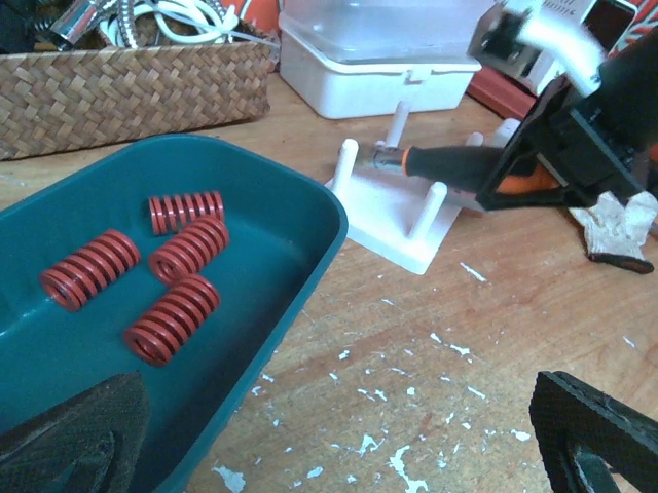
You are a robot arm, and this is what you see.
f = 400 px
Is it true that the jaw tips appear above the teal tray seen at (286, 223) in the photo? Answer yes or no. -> no
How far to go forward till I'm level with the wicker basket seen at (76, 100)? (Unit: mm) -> 273 millimetres
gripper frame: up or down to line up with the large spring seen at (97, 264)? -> down
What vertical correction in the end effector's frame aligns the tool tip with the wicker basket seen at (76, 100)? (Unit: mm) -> up: 43 millimetres
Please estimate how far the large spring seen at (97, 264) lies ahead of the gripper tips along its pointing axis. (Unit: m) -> 0.145 metres
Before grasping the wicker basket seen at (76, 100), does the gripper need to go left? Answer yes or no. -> yes
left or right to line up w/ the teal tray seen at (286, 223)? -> left
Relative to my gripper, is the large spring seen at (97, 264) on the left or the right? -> left
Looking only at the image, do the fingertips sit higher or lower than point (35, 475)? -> higher
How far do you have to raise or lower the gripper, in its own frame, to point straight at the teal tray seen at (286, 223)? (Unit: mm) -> down: 45 millimetres
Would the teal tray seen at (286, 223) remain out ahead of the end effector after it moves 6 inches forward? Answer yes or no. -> yes
